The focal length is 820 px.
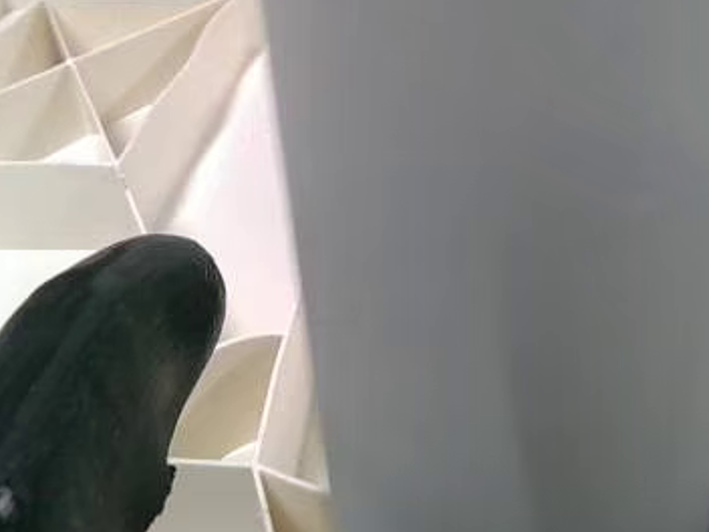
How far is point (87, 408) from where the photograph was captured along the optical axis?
6.9cm

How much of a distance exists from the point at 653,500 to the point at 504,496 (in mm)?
11

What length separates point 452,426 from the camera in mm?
59

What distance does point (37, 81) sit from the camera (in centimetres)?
34.3

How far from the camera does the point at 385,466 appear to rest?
0.064 m

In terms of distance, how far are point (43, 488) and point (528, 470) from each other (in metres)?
0.036

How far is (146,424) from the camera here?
78mm

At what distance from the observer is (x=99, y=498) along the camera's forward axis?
7.0 cm

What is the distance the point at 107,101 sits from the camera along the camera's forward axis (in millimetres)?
356

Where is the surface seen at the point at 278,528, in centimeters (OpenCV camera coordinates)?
(-1.3, 4.5, 14.7)

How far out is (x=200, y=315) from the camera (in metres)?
0.093

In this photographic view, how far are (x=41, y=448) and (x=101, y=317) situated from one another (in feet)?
0.045

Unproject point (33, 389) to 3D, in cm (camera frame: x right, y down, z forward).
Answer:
(-2.5, 1.0, 6.6)

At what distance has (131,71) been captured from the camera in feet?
1.206

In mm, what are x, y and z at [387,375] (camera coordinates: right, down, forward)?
(3, 8, 59)
